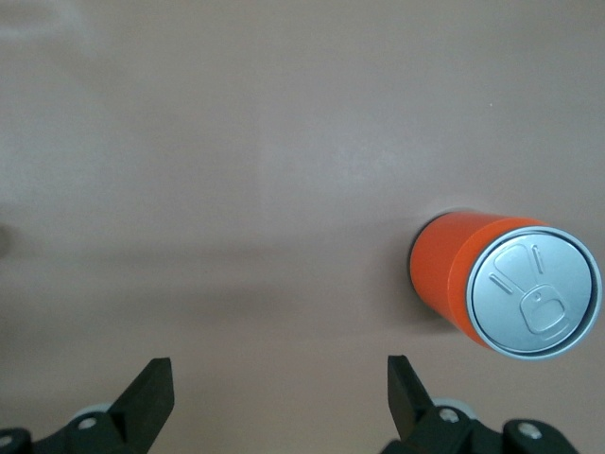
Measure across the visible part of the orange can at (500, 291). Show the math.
Real size ≈ 16.6 cm
Edge pixels: (479, 344), (530, 218)
Size in pixels = √((530 − 479)² + (344 − 218)²) = 136 px
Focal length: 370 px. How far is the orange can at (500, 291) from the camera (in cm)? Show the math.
Depth = focal length × real size / size in pixels = 370 × 16.6 / 136 = 45.2 cm
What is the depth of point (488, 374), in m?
0.658
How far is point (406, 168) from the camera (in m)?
0.617
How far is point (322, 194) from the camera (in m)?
0.620
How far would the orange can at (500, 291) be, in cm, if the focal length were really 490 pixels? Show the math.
Depth = focal length × real size / size in pixels = 490 × 16.6 / 136 = 59.8 cm
